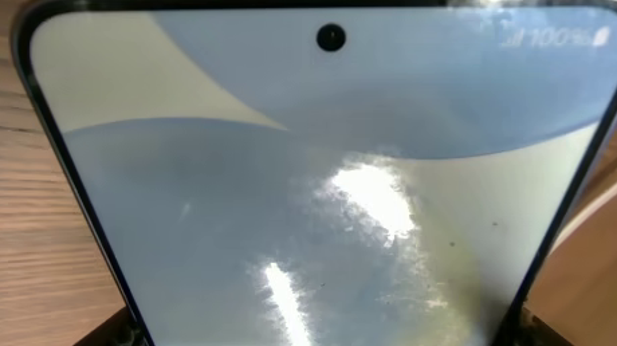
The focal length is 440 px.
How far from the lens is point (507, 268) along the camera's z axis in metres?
0.073

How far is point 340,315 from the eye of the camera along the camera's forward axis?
0.081 metres

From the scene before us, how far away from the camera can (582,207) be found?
484 millimetres

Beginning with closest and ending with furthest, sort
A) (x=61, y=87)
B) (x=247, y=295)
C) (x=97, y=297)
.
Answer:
(x=61, y=87)
(x=247, y=295)
(x=97, y=297)

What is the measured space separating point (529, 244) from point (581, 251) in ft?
2.238

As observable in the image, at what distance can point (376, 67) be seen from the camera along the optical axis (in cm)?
5.1

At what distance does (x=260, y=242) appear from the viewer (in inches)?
2.78

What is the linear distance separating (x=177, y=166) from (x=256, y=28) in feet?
0.075

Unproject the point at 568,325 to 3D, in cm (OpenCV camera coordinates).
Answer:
(52.8, 31.0, 87.5)

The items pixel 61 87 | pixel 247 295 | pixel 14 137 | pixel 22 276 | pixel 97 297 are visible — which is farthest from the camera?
pixel 97 297

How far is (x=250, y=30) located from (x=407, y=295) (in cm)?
5.3

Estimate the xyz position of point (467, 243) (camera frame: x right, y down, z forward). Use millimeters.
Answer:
(25, 11, 70)

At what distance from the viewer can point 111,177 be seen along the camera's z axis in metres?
0.062

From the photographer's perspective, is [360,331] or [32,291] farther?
[32,291]

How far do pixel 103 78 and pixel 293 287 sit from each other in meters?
0.046

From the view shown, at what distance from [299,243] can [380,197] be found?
1.5 centimetres

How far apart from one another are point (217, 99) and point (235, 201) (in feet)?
0.057

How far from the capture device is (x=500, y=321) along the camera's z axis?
82 millimetres

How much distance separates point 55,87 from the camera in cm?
5.3

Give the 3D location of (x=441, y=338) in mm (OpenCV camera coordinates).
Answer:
(26, 33, 85)

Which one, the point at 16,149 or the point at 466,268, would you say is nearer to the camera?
the point at 466,268

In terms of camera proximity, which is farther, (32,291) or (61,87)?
(32,291)

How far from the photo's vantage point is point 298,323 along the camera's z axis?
0.271 ft
